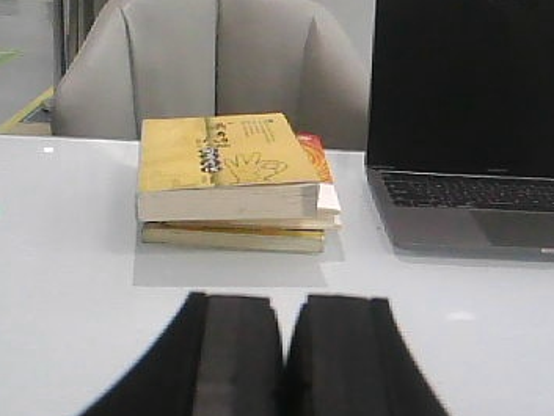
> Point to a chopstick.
No chopstick in view, so I can't say.
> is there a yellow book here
Yes
